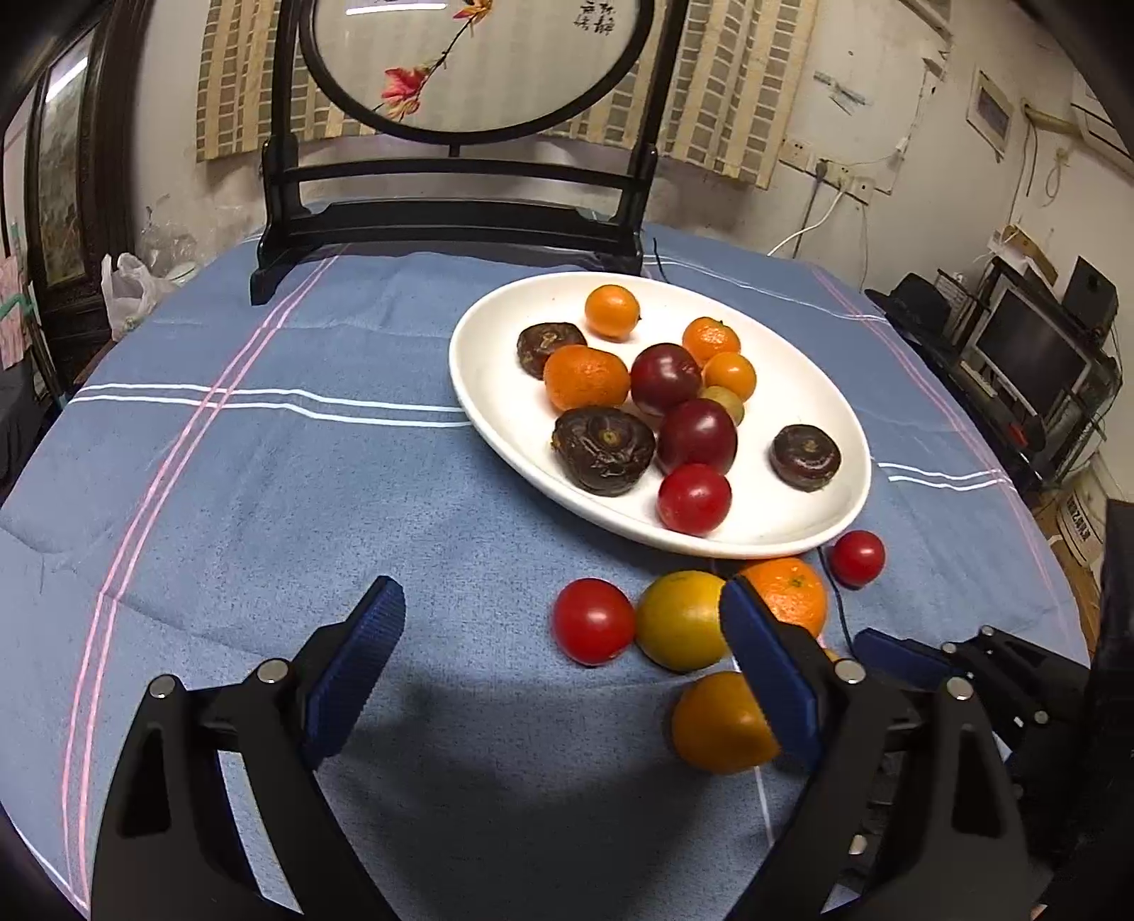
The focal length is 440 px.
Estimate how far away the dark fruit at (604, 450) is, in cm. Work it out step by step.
Physical size: about 4.4 cm
Endpoints: (555, 427), (645, 469)
Apparent size = sqrt((645 - 555)^2 + (469 - 427)^2) = 99 px
Distance = focal length * physical size / apparent size = 440 * 4.4 / 99 = 19.6 cm
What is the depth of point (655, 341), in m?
0.312
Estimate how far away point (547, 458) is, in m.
0.208
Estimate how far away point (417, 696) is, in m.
0.131
